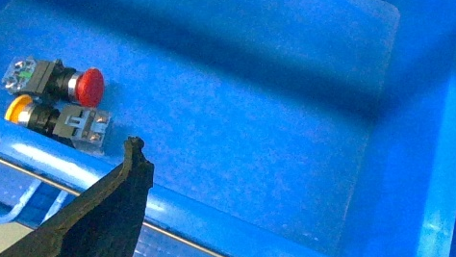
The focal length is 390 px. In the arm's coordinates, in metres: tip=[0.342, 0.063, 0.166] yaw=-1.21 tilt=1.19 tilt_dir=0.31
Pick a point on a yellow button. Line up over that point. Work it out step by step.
Yellow button: at (54, 120)
Spot straight below the gripper: (271, 250)
Gap right in the picture ≈ -0.167 m
Gap up in the picture ≈ 0.120 m
Picture right, in the arm's axes = (cos(yaw), sin(yaw)) = (cos(-1.21), sin(-1.21)) = (0.353, -0.936)
Picture up, in the arm's axes = (-sin(yaw), cos(yaw)) = (0.936, 0.353)
Move = gap right × picture right + gap up × picture up = -0.167 × (0.353, -0.936) + 0.120 × (0.936, 0.353) = (0.053, 0.199) m
New position = tip + move = (0.342, 0.063) + (0.053, 0.199) = (0.395, 0.262) m
Length of the move = √(0.053² + 0.199²) = 0.206 m
Lined up to begin with (within 0.02 m)? 0.206 ≥ 0.02, so no
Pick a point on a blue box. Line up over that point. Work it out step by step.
Blue box: at (249, 72)
Spot straight below the gripper: (271, 250)
Gap right in the picture ≈ -0.011 m
Gap up in the picture ≈ 0.203 m
Picture right, in the arm's axes = (cos(yaw), sin(yaw)) = (cos(-1.21), sin(-1.21)) = (0.353, -0.936)
Picture up, in the arm's axes = (-sin(yaw), cos(yaw)) = (0.936, 0.353)
Move = gap right × picture right + gap up × picture up = -0.011 × (0.353, -0.936) + 0.203 × (0.936, 0.353) = (0.186, 0.082) m
New position = tip + move = (0.342, 0.063) + (0.186, 0.082) = (0.528, 0.145) m
Length of the move = √(0.186² + 0.082²) = 0.203 m
Lined up to begin with (within 0.02 m)? 0.203 ≥ 0.02, so no
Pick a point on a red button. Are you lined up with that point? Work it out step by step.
Red button: at (62, 82)
Spot straight below the gripper: (271, 250)
Gap right in the picture ≈ -0.175 m
Gap up in the picture ≈ 0.158 m
Picture right, in the arm's axes = (cos(yaw), sin(yaw)) = (cos(-1.21), sin(-1.21)) = (0.353, -0.936)
Picture up, in the arm's axes = (-sin(yaw), cos(yaw)) = (0.936, 0.353)
Move = gap right × picture right + gap up × picture up = -0.175 × (0.353, -0.936) + 0.158 × (0.936, 0.353) = (0.086, 0.220) m
New position = tip + move = (0.342, 0.063) + (0.086, 0.220) = (0.428, 0.283) m
Length of the move = √(0.086² + 0.220²) = 0.236 m
Lined up (within 0.02 m)? 0.236 ≥ 0.02, so no
